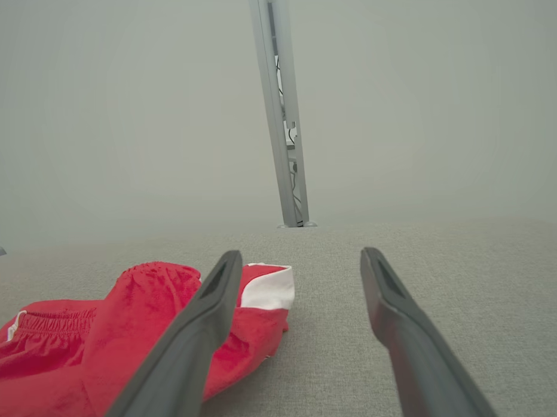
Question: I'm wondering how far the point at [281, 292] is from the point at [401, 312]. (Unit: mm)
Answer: ~159 millimetres

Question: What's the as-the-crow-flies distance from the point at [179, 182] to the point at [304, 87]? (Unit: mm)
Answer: ~398 millimetres

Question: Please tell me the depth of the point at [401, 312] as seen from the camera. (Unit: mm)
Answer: ~74 millimetres

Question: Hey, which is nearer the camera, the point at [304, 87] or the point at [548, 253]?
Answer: the point at [548, 253]

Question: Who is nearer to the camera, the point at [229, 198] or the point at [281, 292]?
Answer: the point at [281, 292]

